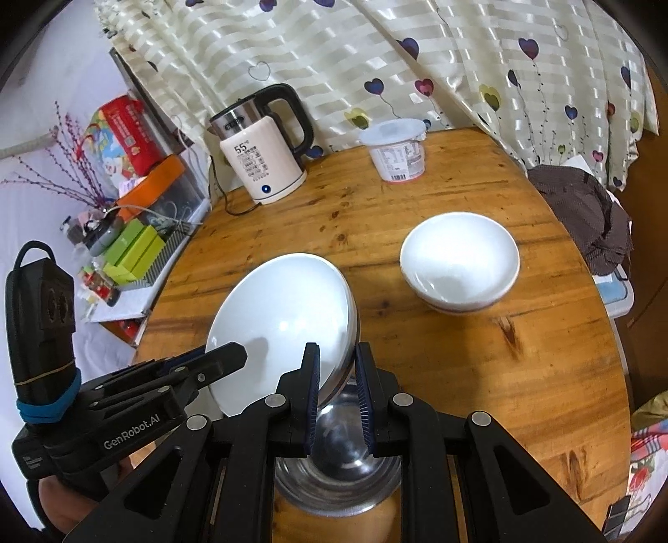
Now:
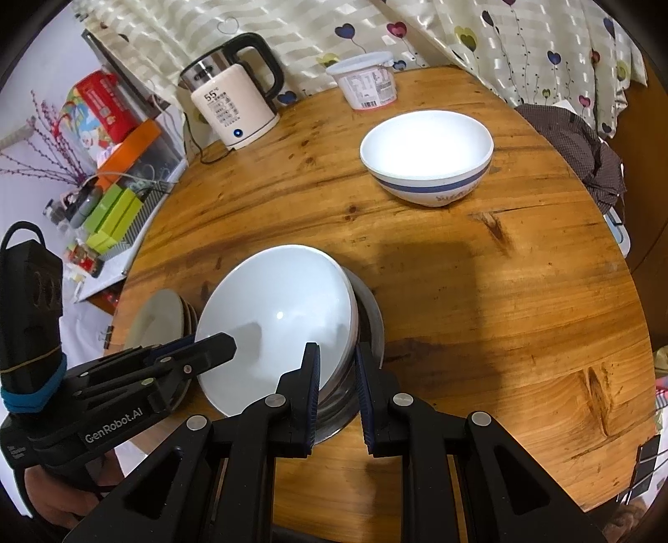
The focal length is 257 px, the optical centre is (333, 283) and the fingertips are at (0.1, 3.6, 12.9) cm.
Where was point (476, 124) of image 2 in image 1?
[505, 233]
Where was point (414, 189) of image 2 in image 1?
[447, 302]
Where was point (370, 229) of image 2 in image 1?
[401, 327]
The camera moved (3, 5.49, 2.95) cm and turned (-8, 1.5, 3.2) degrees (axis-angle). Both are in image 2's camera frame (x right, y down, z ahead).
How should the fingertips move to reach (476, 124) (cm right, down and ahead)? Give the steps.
In image 1: (505, 233)
Lens distortion: too large to triangulate
Estimated depth ≈ 16.2 cm
Right of the camera ≈ 12.2 cm
Down from the camera ≈ -13.5 cm
From the fingertips = (right, down, depth) - fingertips = (12.2, -13.5, 16.2) - (0.1, 3.6, 12.9) = (12.1, -17.1, 3.3) cm
Would closing now pinch that exact spot? no
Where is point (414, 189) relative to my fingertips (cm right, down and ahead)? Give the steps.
In image 1: (447, 302)
Lens distortion: too large to triangulate
Estimated depth ≈ 16.5 cm
Right of the camera ≈ 5.7 cm
Down from the camera ≈ -6.6 cm
From the fingertips = (right, down, depth) - fingertips = (5.7, -6.6, 16.5) - (0.1, 3.6, 12.9) = (5.6, -10.2, 3.6) cm
Would closing now pinch that exact spot? no
